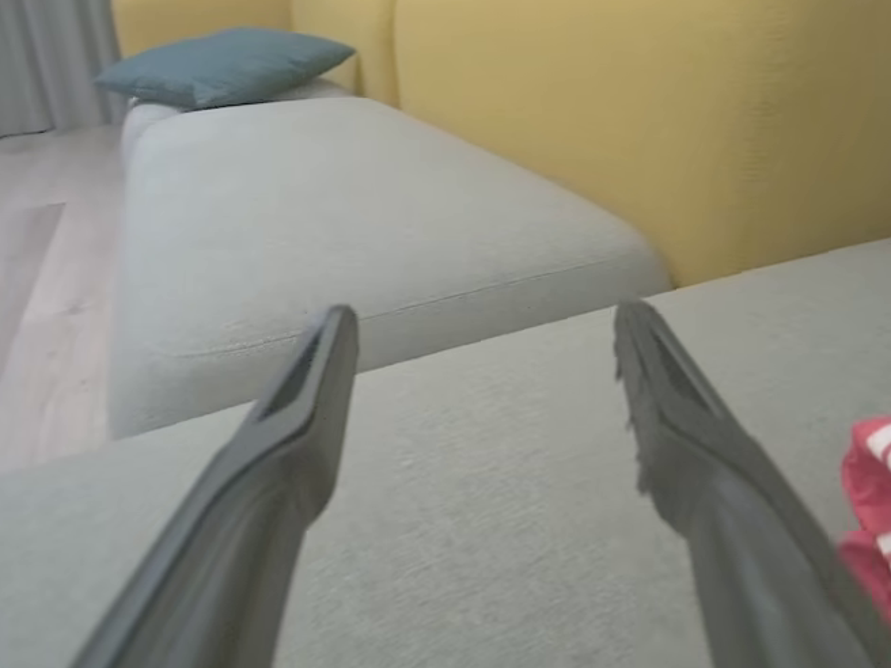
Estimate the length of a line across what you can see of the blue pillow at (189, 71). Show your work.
Real size ~ 64.9 cm
Opposite edges: (97, 83), (354, 52)
Apparent size = sqrt((354 - 97)**2 + (83 - 52)**2) = 259 px
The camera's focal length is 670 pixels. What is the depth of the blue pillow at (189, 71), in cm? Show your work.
Depth = focal length * real size / apparent size = 670 * 64.9 / 259 = 167.9 cm
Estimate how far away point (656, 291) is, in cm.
72.5
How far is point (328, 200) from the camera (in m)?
0.79
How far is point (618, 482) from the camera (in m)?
0.31
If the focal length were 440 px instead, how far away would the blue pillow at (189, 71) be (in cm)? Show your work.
Depth = focal length * real size / apparent size = 440 * 64.9 / 259 = 110.3 cm
